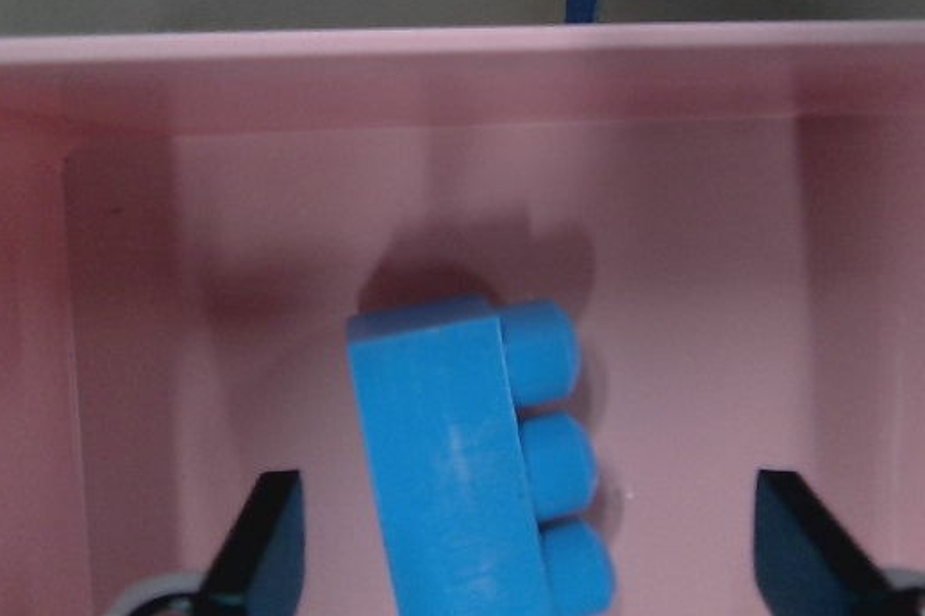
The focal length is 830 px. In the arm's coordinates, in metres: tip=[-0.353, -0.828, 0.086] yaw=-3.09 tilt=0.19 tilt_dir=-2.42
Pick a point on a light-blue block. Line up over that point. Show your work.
Light-blue block: at (470, 479)
Spot straight below the gripper: (494, 421)
Error right in the image: about -0.006 m
Error up in the image: about -0.015 m
Image right, in the arm's axes = (cos(yaw), sin(yaw)) = (cos(-3.09), sin(-3.09)) = (-0.999, -0.052)
Image up, in the arm's axes = (-sin(yaw), cos(yaw)) = (0.052, -0.999)
Move = error right * image right + error up * image up = -0.006 * (-0.999, -0.052) + (-0.015) * (0.052, -0.999) = (0.005, 0.015) m
Goal = tip + move = (-0.353, -0.828) + (0.005, 0.015) = (-0.348, -0.813) m
Distance to move = sqrt(0.005^2 + 0.015^2) = 0.016 m
Lined up before moving (within 0.02 m)? 0.016 < 0.02, so yes
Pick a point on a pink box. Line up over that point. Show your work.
Pink box: at (779, 220)
Spot straight below the gripper: (494, 421)
Error right in the image: about 0.097 m
Error up in the image: about 0.047 m
Image right, in the arm's axes = (cos(yaw), sin(yaw)) = (cos(-3.09), sin(-3.09)) = (-0.999, -0.052)
Image up, in the arm's axes = (-sin(yaw), cos(yaw)) = (0.052, -0.999)
Move = error right * image right + error up * image up = 0.097 * (-0.999, -0.052) + 0.047 * (0.052, -0.999) = (-0.094, -0.052) m
Goal = tip + move = (-0.353, -0.828) + (-0.094, -0.052) = (-0.447, -0.880) m
Distance to move = sqrt((-0.094)^2 + (-0.052)^2) = 0.107 m
Lined up before moving (within 0.02 m)? 0.107 >= 0.02, so no
